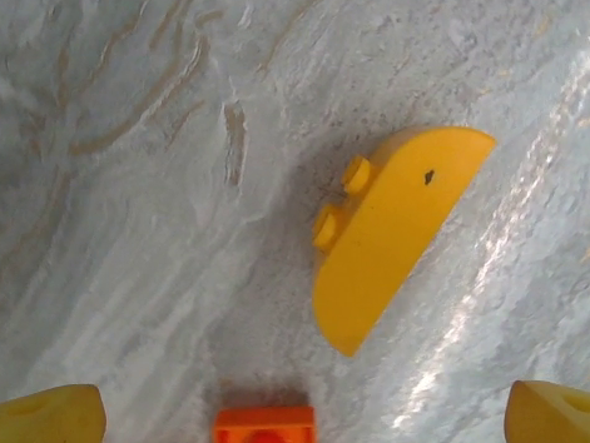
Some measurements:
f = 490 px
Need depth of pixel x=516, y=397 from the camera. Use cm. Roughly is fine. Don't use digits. nine centimetres
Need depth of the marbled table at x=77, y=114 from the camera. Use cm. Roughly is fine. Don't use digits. fifteen centimetres
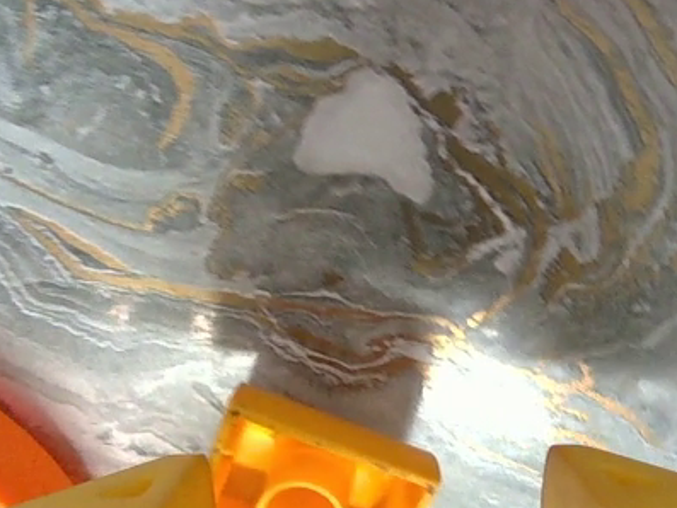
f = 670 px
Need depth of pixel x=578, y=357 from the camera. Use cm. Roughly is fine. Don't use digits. eleven centimetres
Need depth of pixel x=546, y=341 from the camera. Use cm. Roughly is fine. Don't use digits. eleven centimetres
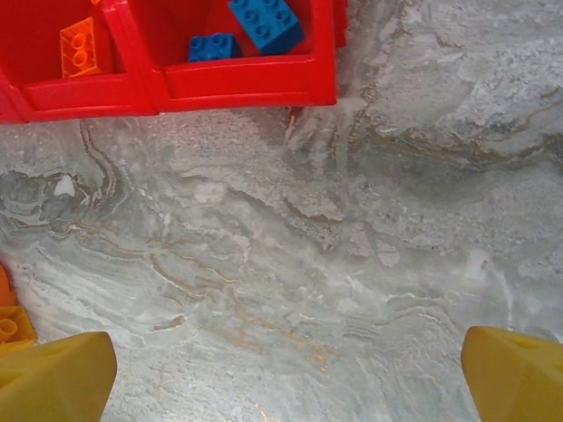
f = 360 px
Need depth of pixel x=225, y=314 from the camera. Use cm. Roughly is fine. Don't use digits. twenty-three centimetres
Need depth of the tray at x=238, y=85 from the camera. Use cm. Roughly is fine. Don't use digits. twenty-one centimetres
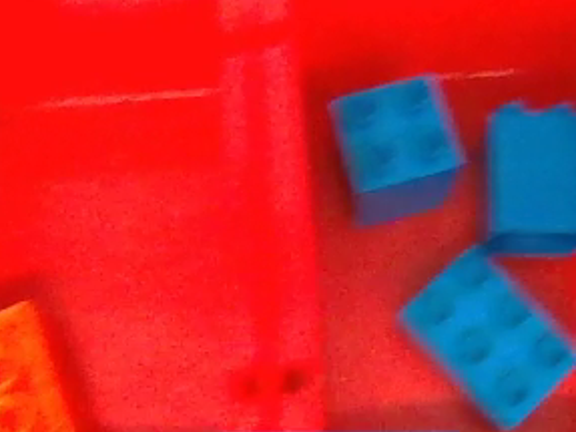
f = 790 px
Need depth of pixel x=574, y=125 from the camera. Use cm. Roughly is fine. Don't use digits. twenty-four centimetres
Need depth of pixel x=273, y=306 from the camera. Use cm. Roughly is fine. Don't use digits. eighteen centimetres
